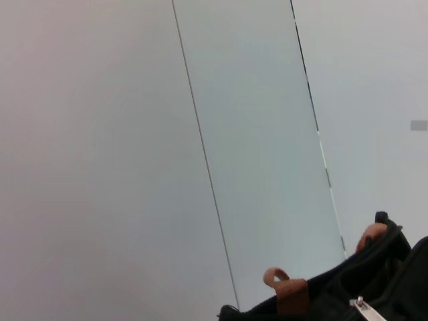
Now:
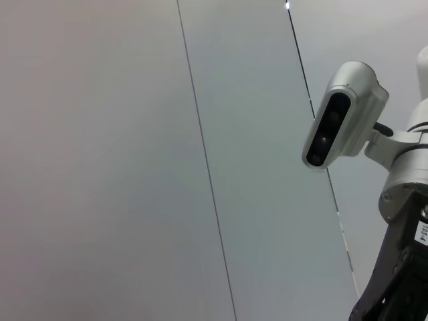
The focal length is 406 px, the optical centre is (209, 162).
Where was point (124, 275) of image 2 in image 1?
[110, 198]
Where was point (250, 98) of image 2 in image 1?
[232, 9]
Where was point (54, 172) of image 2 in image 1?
[24, 90]
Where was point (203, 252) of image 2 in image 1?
[189, 173]
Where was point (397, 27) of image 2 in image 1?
out of view
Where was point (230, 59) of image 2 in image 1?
out of view
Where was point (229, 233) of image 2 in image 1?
[214, 153]
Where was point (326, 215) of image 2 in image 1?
[306, 134]
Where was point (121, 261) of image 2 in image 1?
[106, 184]
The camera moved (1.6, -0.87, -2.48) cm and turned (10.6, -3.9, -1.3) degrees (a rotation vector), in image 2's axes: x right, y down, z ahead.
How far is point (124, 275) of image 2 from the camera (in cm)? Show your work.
Match in image 1: (110, 198)
Lens distortion: small
Without the rotation = (110, 198) rotated by (-10.6, 3.9, 1.3) degrees = (134, 273)
Parallax in x = 134 − 124 = 10 px
Pixels from centre = 134 − 209 = -75 px
Depth = (focal length × move right − pixels from centre × move ahead) / parallax = (406 × 1.6 − (-75) × (-2.48)) / 10 = (649.6 − 186) / 10 = 463.6 / 10 = 46.4 cm
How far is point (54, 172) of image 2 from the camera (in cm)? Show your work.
Match in image 1: (24, 90)
Lens distortion: small
Without the rotation = (24, 90) rotated by (-10.6, 3.9, 1.3) degrees = (60, 163)
Parallax in y = 163 − 172 = -9 px, too small to triangulate
Estimated depth ≈ 43.5 cm
